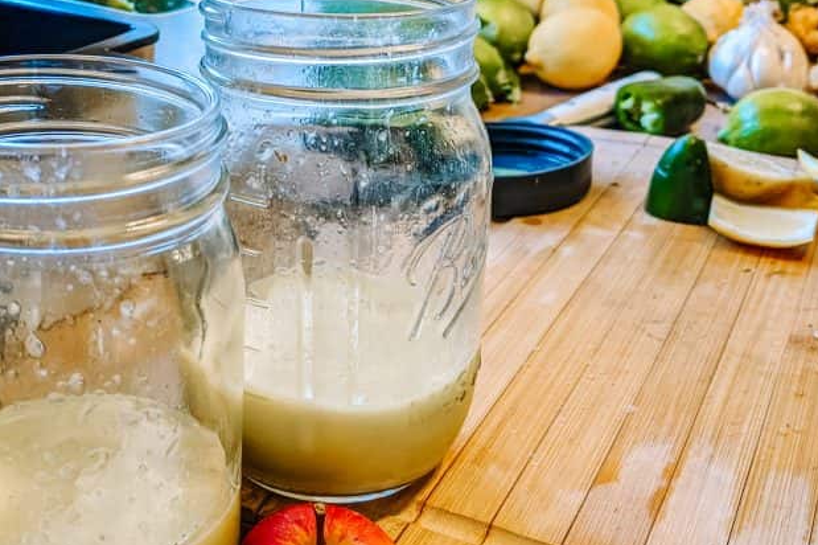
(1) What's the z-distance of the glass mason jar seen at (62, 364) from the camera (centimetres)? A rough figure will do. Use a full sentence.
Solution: From the lens, the glass mason jar seen at (62, 364) is about 45 centimeters away.
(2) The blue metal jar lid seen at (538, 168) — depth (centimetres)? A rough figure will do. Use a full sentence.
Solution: Looking through the camera, the blue metal jar lid seen at (538, 168) is about 74 centimeters away.
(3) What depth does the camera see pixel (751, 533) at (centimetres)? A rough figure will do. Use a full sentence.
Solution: The range from the camera to pixel (751, 533) is 50 centimeters.
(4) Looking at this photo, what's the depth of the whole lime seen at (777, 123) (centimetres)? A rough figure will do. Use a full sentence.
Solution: The depth of the whole lime seen at (777, 123) is 78 centimeters.
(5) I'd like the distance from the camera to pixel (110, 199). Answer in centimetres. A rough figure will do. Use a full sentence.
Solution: Measured from the camera, pixel (110, 199) is 42 centimeters away.
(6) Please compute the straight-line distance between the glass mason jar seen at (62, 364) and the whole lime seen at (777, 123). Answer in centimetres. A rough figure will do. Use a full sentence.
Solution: A straight line from the glass mason jar seen at (62, 364) to the whole lime seen at (777, 123) would be 46 centimeters long.
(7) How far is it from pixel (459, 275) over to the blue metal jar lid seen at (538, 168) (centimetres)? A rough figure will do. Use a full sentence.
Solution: Pixel (459, 275) and the blue metal jar lid seen at (538, 168) sit about 24 centimeters from each other.
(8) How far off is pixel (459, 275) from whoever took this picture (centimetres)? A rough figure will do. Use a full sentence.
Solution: The distance from the camera to pixel (459, 275) is 51 centimeters.
